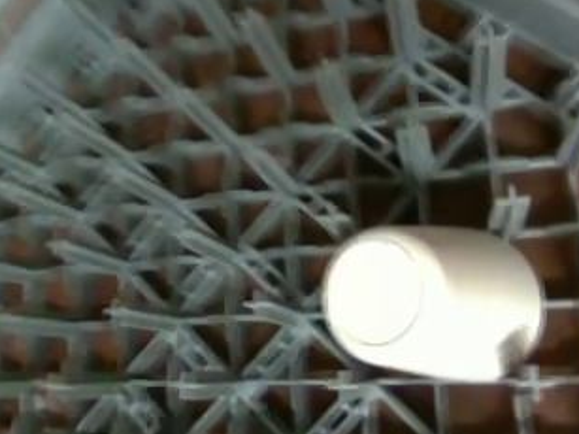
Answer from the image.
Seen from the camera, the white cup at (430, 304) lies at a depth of 242 mm.
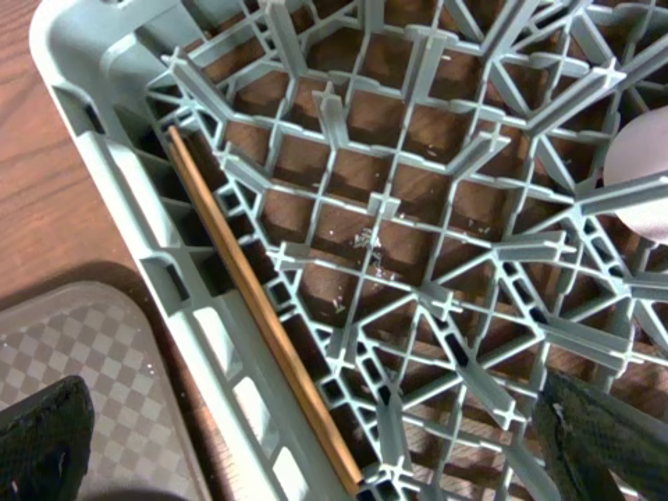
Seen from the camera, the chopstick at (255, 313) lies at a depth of 271 mm.
